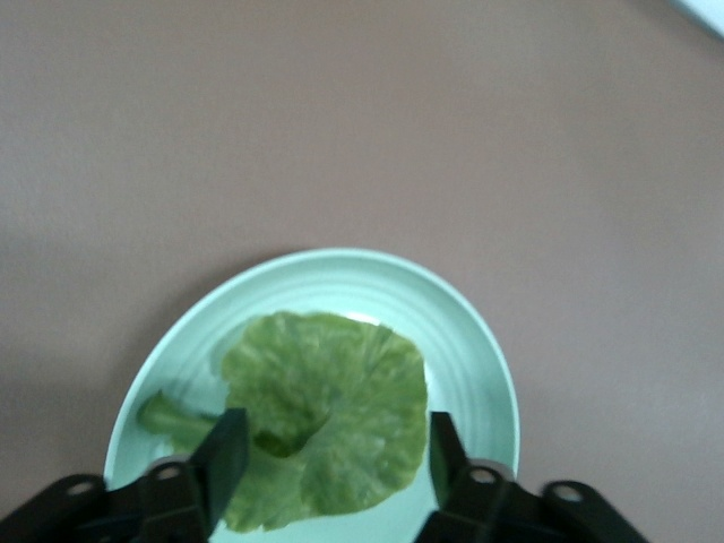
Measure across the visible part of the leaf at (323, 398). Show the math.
True span ≈ 8.6 cm
Endpoints: (319, 313), (329, 515)
Span in the image = √((329 − 319)² + (515 − 313)²) = 202 px
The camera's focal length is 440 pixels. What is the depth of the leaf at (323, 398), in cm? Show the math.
Depth = focal length × true span ÷ span in the image = 440 × 8.6 ÷ 202 = 18.7 cm
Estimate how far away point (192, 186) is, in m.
0.208
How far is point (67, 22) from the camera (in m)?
0.191
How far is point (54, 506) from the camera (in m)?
0.101
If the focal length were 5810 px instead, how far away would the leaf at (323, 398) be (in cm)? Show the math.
Depth = focal length × true span ÷ span in the image = 5810 × 8.6 ÷ 202 = 247.4 cm
